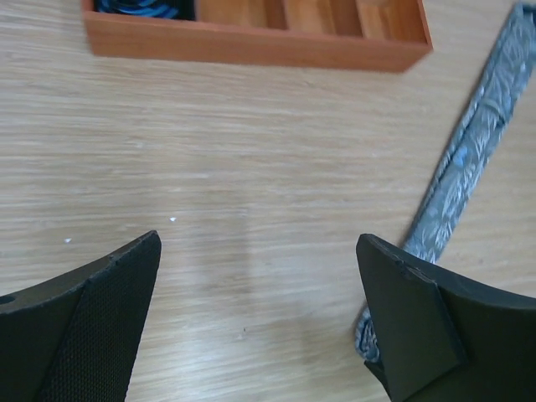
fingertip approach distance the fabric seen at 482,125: 0.255 meters
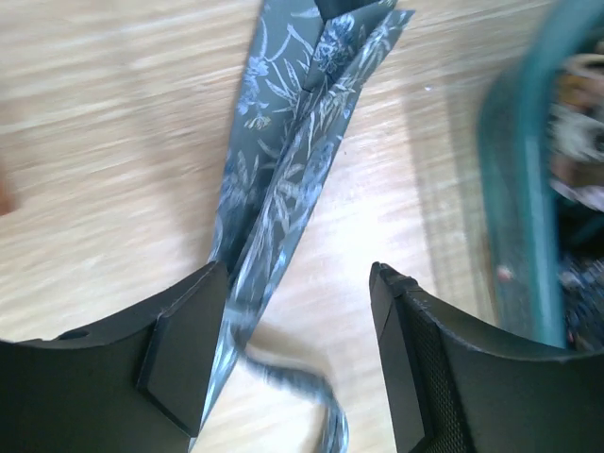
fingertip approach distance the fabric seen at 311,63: 0.141 meters
